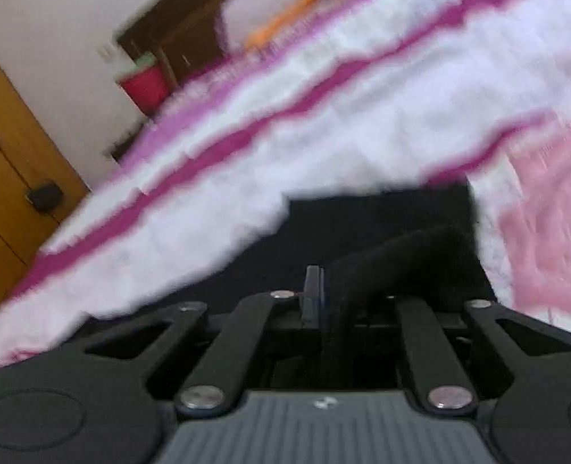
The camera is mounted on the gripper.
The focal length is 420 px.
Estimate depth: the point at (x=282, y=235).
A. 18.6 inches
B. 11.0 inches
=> B. 11.0 inches
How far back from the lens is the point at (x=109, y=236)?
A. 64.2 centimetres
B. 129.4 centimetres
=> A. 64.2 centimetres
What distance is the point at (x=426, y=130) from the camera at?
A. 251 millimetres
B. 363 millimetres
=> A. 251 millimetres
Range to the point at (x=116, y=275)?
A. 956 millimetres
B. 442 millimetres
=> B. 442 millimetres
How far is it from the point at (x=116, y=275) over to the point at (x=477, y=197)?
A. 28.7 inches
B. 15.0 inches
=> B. 15.0 inches
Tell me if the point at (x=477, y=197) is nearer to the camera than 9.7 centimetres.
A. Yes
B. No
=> B. No
